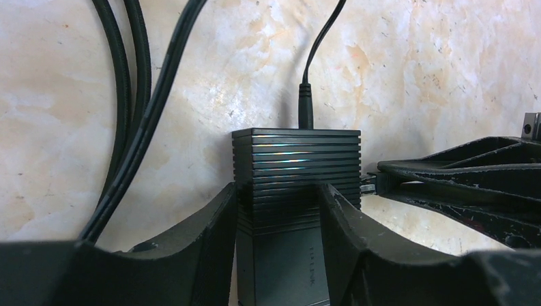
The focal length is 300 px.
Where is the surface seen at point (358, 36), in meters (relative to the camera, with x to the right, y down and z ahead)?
(0.060, -0.079, 0.198)

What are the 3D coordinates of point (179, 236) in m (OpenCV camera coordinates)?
(-0.026, 0.023, 0.083)

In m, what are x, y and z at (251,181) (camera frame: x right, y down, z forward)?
(-0.009, 0.013, 0.137)

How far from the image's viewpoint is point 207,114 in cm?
15.4

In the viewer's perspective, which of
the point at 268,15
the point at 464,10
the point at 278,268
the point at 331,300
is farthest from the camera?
the point at 464,10

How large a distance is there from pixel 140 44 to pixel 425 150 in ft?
0.674

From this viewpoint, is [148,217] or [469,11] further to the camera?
[469,11]

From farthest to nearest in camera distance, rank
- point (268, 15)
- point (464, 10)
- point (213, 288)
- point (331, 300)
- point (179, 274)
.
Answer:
point (464, 10) → point (268, 15) → point (331, 300) → point (213, 288) → point (179, 274)

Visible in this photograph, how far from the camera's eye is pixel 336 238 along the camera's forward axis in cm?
9.6

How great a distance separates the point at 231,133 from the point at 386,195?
0.346ft

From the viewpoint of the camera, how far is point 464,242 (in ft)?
0.795

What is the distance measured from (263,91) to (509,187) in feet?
0.441

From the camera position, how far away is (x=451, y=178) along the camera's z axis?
0.157 m

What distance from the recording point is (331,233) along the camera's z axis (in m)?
0.105

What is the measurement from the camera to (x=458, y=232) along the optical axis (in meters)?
0.239

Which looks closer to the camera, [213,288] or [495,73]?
[213,288]

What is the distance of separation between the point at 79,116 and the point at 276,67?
10.2 centimetres

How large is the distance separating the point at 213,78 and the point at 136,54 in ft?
0.123

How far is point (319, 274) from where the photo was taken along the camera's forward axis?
0.492 feet

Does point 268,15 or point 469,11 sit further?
point 469,11

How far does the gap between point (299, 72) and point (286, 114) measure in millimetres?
27

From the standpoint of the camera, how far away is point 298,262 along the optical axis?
0.474 ft

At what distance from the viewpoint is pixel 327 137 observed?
0.152m
